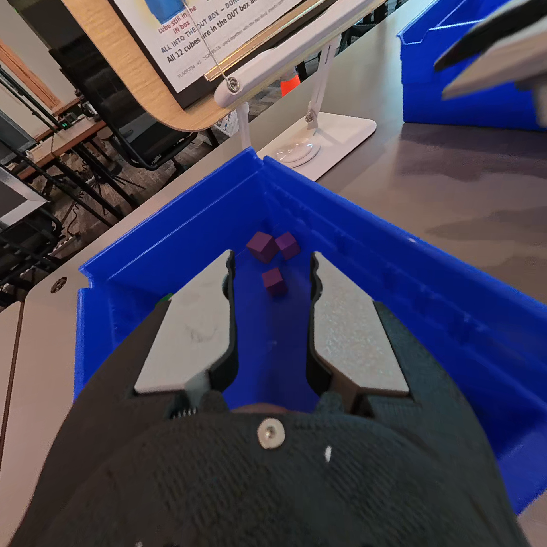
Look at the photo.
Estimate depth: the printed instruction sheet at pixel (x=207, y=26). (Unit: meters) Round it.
About 0.20 m.

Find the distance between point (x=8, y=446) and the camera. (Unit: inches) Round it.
Depth: 10 in.

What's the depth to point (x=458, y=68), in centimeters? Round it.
Looks like 25 cm.

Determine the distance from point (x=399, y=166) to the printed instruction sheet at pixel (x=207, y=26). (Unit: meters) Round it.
That's roughly 0.25 m.

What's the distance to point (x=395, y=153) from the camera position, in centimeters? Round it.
Roughly 31 cm.

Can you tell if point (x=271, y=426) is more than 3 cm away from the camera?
Yep

